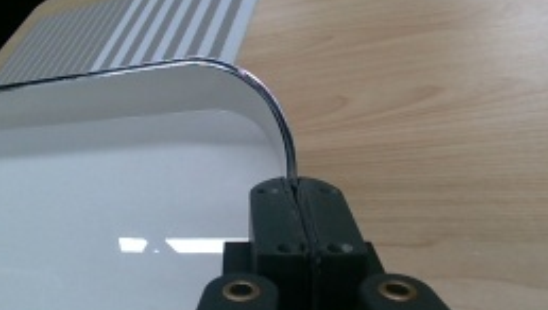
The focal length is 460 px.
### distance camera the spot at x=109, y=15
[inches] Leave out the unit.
18.6

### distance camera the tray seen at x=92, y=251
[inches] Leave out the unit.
6.4

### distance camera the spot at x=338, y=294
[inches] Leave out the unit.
3.0

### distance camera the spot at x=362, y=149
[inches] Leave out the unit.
9.5

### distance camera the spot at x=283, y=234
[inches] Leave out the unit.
3.2

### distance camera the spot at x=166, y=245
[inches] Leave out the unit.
6.1

